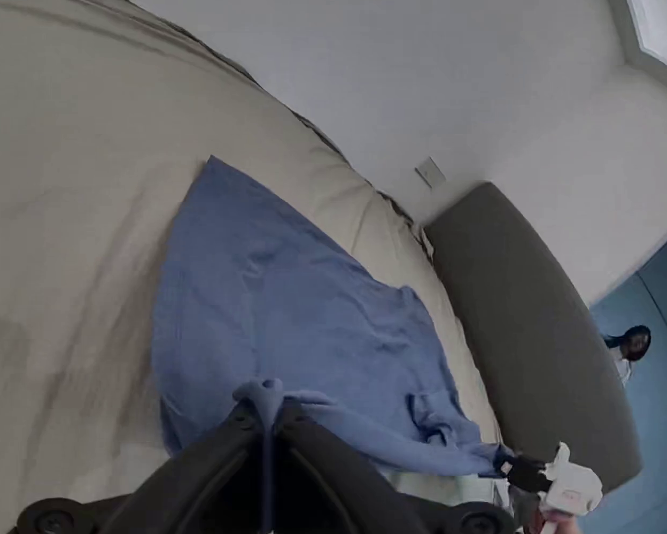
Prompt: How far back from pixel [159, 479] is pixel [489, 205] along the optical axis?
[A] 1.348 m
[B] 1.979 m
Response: A

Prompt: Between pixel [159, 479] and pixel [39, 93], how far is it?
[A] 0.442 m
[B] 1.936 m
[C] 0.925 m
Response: A

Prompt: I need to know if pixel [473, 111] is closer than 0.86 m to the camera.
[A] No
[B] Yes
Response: A

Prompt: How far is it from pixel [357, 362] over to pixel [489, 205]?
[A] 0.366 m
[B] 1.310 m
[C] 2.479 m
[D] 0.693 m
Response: B

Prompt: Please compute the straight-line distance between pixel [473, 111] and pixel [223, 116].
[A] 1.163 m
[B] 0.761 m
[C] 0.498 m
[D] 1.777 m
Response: A

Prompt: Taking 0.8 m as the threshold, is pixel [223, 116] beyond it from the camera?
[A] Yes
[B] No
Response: B

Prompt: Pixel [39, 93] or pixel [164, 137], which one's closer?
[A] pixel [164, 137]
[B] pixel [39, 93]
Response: B

